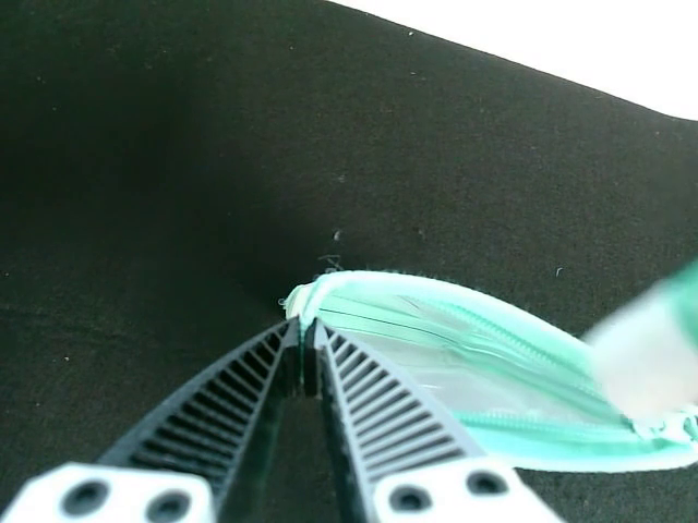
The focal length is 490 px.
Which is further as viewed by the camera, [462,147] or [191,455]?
[462,147]

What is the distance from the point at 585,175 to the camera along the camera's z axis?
12.36 inches

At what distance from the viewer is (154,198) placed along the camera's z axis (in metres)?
0.270

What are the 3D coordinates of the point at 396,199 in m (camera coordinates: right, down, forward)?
(0.029, -0.036, 0.294)

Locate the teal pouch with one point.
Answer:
[459,360]

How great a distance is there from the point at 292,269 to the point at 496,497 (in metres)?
0.208

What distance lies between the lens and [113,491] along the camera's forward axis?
0.230 feet

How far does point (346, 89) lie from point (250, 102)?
6.0cm

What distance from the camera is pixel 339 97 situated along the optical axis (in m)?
0.306

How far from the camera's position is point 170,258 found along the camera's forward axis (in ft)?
0.867

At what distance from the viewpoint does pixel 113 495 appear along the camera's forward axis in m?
0.070

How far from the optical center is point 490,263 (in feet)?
0.961

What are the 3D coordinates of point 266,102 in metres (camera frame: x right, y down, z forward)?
(-0.049, -0.094, 0.297)

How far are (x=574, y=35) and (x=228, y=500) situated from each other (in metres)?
0.360

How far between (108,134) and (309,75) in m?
0.122

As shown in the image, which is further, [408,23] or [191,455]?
[408,23]

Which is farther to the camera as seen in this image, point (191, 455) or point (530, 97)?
point (530, 97)

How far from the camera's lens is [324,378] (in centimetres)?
11.4
